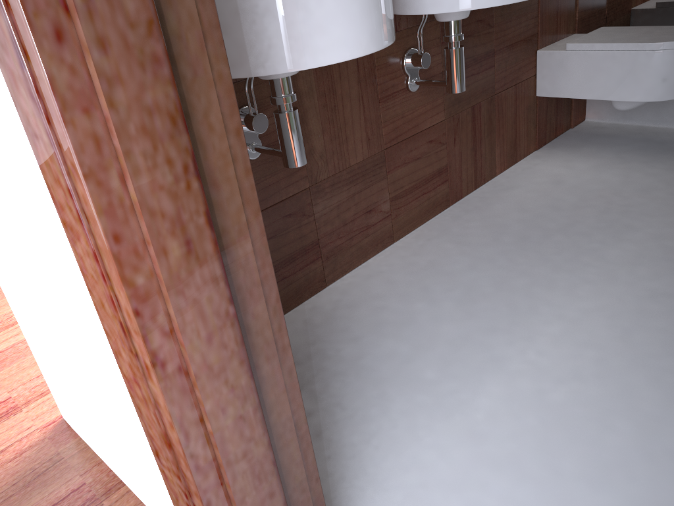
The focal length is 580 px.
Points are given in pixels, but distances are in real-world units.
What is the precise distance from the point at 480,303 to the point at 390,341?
0.27 metres

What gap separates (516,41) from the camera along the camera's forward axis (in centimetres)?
215

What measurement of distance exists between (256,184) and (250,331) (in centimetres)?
85

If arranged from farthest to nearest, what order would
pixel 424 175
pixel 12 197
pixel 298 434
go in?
pixel 424 175, pixel 12 197, pixel 298 434

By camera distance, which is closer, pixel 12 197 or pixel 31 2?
pixel 31 2

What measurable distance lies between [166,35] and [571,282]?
53.0 inches

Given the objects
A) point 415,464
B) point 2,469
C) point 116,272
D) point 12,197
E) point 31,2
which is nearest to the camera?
point 31,2

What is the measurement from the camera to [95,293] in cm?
54

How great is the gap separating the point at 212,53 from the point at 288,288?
1.11m

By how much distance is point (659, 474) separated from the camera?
39.6 inches

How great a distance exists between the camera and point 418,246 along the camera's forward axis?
6.10 feet

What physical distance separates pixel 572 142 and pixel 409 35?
44.2 inches

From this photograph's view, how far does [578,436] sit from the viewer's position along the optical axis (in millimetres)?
1103

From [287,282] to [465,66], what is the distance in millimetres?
973

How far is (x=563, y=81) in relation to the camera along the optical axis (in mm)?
2240

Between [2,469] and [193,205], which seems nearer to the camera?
[193,205]

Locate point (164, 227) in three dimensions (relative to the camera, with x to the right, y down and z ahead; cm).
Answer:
(-15, -2, 49)

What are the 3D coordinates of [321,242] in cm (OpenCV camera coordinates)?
(-4, -3, 165)

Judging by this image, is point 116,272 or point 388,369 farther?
point 388,369

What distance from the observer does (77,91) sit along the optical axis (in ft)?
1.40

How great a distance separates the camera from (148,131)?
1.52 ft

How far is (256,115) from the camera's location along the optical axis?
4.32 feet

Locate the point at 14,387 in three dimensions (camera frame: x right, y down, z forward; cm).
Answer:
(-82, 34, 149)
